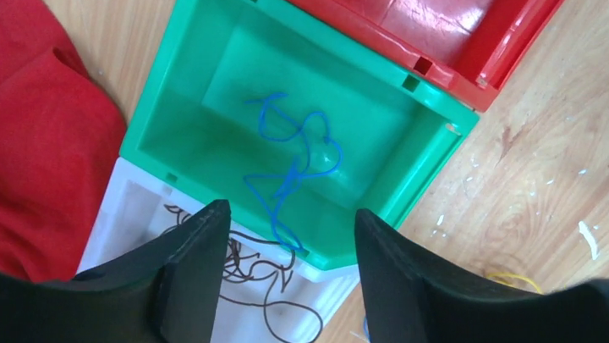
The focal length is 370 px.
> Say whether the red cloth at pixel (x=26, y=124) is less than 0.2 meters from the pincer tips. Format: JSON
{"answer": false}
